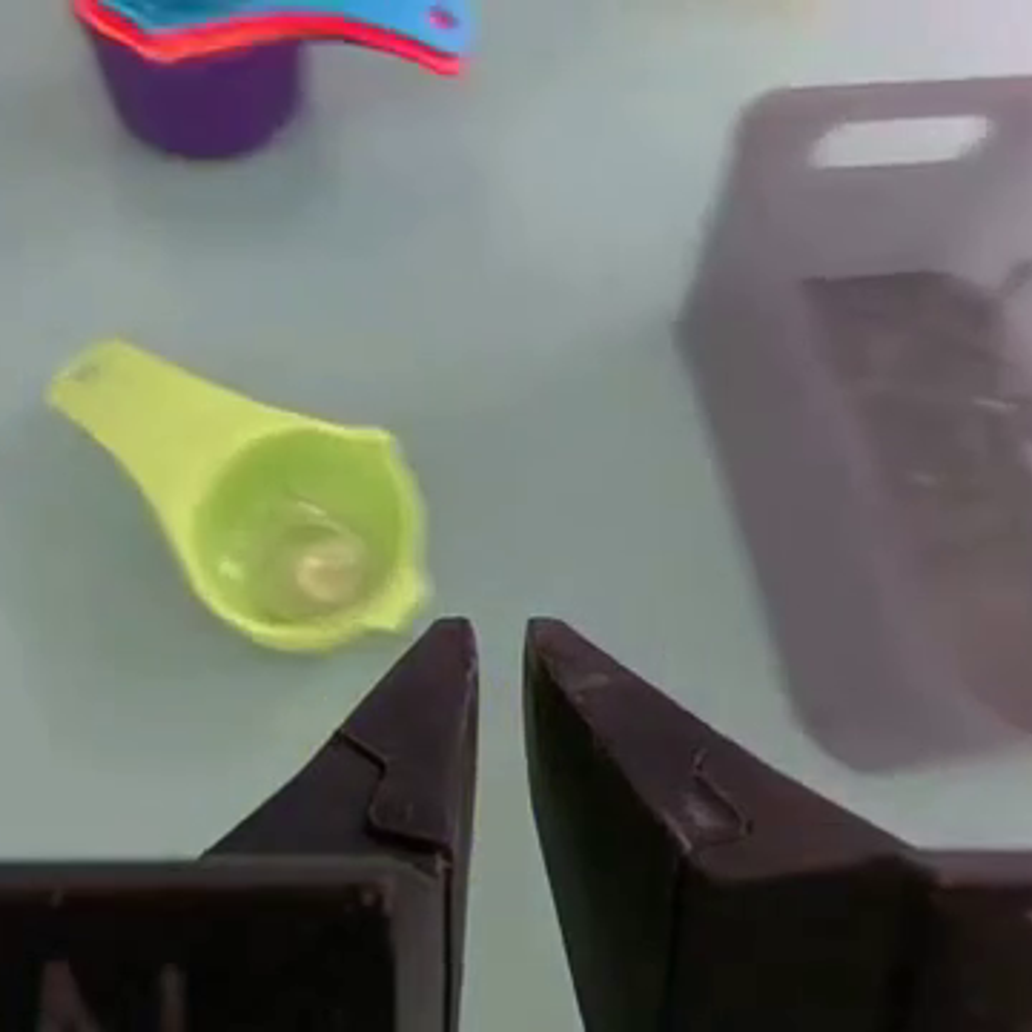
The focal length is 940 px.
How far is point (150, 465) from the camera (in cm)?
27.5
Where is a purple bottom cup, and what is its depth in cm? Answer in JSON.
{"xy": [210, 104], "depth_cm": 34.0}
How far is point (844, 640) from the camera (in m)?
0.245
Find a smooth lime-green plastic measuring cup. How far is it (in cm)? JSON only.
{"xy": [279, 488], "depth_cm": 29.3}
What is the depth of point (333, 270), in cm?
35.0
